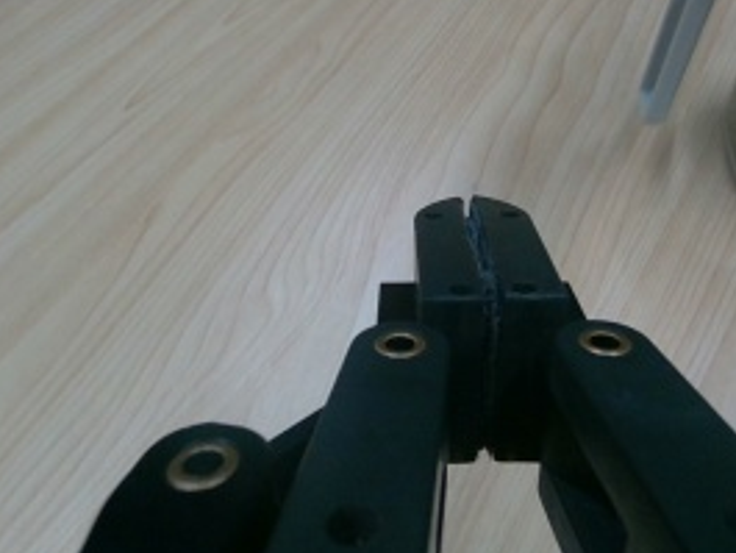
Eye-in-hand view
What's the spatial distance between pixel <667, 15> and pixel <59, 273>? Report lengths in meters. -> Somewhere around 0.254 m.
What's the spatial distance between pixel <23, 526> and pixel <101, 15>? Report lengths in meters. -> Somewhere around 0.293 m.
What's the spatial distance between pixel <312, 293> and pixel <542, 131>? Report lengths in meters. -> Somewhere around 0.122 m.
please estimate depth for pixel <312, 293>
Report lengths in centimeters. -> Maybe 23.0 cm.
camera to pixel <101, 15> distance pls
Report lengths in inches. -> About 14.6 in from the camera.
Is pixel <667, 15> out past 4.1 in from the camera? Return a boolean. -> true
